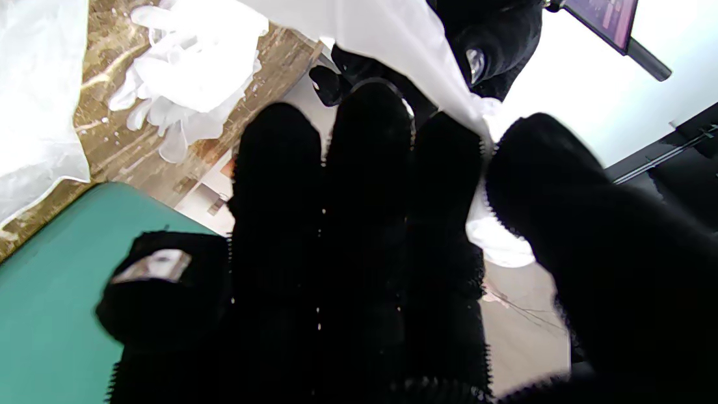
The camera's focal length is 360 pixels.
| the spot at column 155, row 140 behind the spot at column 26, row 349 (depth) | 14.9 centimeters |
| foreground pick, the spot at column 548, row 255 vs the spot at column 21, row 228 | the spot at column 548, row 255 |
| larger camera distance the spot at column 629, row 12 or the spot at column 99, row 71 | the spot at column 629, row 12 |
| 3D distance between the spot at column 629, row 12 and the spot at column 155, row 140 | 97.9 centimeters |
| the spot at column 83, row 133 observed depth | 28.8 centimeters |
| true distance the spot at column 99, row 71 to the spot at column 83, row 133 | 6.0 centimeters |
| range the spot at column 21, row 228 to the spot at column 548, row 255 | 38.4 centimeters |
